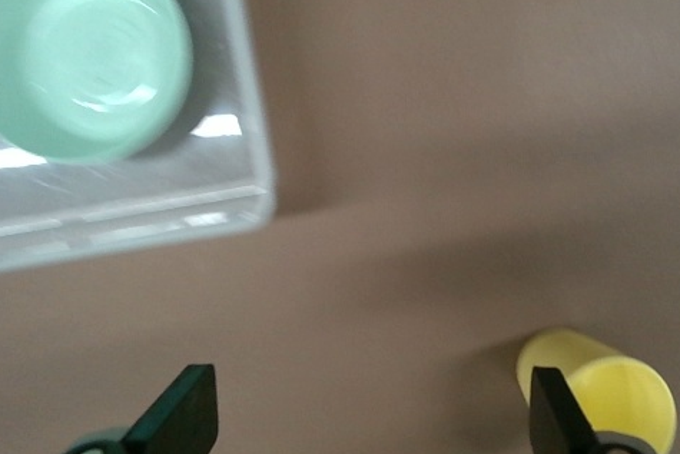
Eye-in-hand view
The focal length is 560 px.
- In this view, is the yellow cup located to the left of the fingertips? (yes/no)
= no
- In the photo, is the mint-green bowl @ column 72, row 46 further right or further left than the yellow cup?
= left
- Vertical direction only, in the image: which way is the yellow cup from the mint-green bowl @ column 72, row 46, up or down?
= down
